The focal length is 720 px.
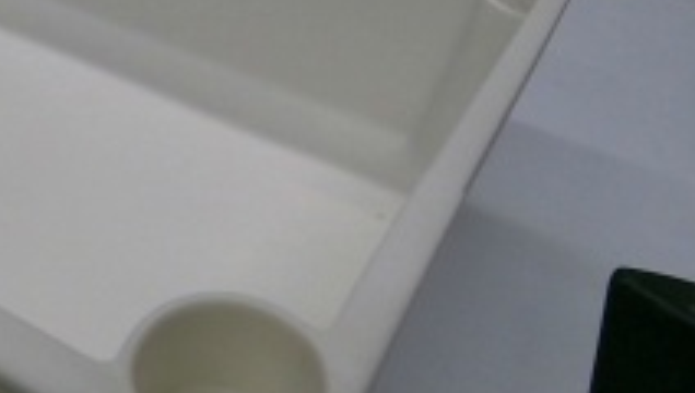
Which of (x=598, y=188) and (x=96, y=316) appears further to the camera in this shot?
(x=598, y=188)

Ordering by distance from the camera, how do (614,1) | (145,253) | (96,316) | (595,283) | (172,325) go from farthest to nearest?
(614,1), (595,283), (145,253), (96,316), (172,325)

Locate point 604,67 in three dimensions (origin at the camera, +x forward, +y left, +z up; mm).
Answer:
(340, -108, 55)

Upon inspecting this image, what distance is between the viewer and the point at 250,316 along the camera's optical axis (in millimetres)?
63

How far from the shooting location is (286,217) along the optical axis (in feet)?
0.670

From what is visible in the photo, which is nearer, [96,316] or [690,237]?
[96,316]

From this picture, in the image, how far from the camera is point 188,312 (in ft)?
0.199

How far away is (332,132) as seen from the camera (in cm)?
24.0

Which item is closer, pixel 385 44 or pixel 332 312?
pixel 332 312

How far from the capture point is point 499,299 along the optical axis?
0.661 feet

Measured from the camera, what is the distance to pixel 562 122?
29.0 centimetres

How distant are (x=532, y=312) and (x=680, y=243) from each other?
0.069m

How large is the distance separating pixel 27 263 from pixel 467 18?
0.140 metres

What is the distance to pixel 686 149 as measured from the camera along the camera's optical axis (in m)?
0.296

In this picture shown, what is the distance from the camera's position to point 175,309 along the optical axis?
60 mm

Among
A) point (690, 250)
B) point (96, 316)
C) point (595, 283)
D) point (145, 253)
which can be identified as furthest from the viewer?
point (690, 250)

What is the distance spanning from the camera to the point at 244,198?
0.206 m

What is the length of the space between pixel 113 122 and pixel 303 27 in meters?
0.069

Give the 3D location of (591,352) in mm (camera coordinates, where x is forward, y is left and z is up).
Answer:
(195, -61, -40)

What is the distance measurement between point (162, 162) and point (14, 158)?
1.69 inches

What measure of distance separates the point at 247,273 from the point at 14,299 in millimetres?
58

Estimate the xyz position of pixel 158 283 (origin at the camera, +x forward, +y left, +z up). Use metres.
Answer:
(0.171, 0.047, -0.021)
